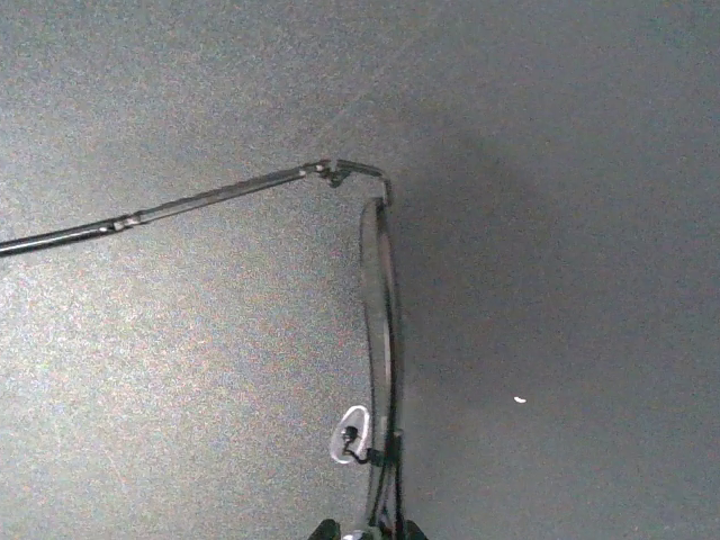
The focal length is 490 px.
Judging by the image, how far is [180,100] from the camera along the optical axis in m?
0.118

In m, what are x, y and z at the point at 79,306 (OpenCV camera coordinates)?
(-0.073, 0.010, 0.127)

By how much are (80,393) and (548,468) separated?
13.4cm

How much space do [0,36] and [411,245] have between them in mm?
110

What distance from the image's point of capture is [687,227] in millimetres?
130

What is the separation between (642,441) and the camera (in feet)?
0.466

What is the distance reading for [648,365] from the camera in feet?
0.451

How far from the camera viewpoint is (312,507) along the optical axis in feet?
0.466

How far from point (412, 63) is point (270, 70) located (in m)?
0.034

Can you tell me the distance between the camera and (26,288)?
0.125 metres

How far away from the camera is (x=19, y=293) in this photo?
0.411ft

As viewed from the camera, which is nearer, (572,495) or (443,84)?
(443,84)

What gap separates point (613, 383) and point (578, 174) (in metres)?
0.060

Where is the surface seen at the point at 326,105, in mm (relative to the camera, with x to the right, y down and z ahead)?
(-8, -40, 119)

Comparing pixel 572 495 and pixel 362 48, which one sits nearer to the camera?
pixel 362 48

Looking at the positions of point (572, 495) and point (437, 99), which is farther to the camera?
point (572, 495)

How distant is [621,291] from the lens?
133 millimetres

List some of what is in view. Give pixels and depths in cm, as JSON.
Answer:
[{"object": "black sunglasses", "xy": [380, 304], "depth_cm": 12.9}]
